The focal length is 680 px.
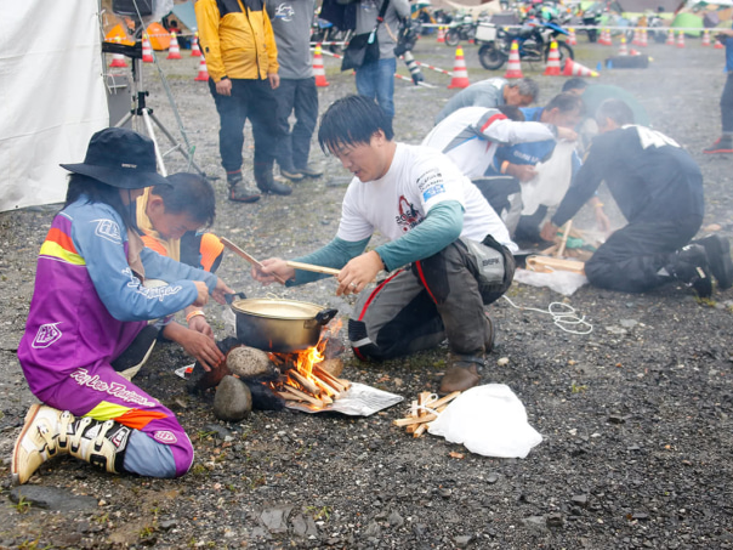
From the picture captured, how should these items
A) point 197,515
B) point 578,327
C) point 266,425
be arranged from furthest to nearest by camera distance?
1. point 578,327
2. point 266,425
3. point 197,515

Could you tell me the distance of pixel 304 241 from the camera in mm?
6043

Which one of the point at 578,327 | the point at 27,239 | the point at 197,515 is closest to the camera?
the point at 197,515

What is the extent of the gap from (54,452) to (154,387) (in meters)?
0.87

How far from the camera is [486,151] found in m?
5.82

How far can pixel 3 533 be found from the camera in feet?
7.84

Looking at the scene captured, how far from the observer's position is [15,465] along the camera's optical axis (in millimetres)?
2639

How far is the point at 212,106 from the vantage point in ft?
38.4

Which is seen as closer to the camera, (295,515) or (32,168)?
(295,515)

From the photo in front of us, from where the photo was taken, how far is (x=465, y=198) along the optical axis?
3.86 m

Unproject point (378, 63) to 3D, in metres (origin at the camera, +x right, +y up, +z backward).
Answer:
(0.13, 2.43, -7.78)

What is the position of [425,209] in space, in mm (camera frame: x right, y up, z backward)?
(303, 337, -3481)

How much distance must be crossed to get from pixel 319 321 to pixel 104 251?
45.6 inches

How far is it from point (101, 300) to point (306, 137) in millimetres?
5248

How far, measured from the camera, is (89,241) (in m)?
2.74

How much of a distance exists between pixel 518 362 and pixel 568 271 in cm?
165

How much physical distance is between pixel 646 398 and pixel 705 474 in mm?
738

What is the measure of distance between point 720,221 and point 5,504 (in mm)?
6531

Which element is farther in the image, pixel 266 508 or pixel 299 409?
pixel 299 409

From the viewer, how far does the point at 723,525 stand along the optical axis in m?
2.65

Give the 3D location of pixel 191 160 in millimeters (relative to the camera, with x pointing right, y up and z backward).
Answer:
(-1811, 1178, -6947)

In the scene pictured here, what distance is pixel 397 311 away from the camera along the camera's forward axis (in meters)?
4.04

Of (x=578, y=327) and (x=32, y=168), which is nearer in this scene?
(x=578, y=327)
